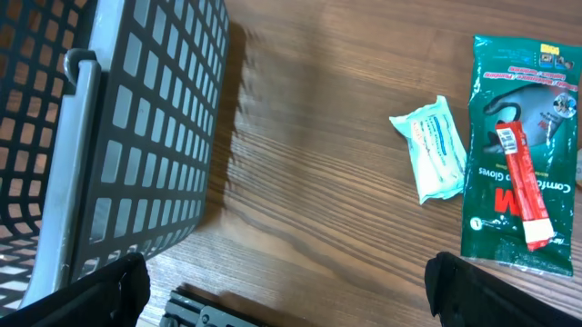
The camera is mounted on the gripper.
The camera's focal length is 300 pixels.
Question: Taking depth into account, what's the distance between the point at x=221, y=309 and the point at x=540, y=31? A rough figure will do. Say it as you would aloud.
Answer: Fifty-seven centimetres.

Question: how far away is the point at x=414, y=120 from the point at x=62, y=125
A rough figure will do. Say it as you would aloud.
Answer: Thirty-five centimetres.

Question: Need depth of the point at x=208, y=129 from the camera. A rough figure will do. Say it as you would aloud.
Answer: Thirty-eight centimetres.

